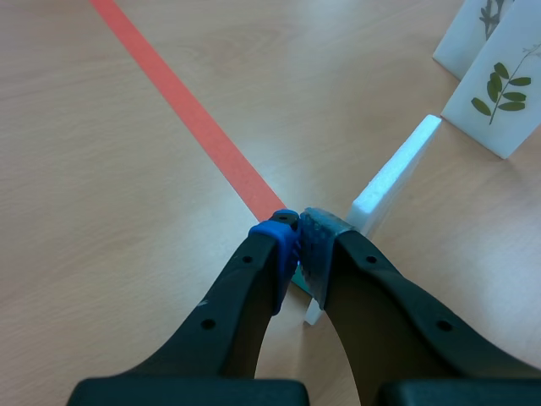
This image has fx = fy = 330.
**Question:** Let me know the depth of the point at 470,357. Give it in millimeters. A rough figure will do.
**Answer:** About 58 mm.

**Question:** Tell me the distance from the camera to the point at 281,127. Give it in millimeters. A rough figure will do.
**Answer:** Looks like 234 mm.

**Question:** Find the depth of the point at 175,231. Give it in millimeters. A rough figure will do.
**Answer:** 179 mm or so.

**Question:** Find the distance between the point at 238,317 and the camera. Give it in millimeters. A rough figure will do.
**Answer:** Its depth is about 70 mm.

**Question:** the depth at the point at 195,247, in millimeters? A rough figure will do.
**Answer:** Roughly 175 mm.

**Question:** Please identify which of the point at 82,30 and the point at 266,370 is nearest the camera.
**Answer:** That would be the point at 266,370.

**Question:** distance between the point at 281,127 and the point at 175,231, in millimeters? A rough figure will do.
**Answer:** 107 mm

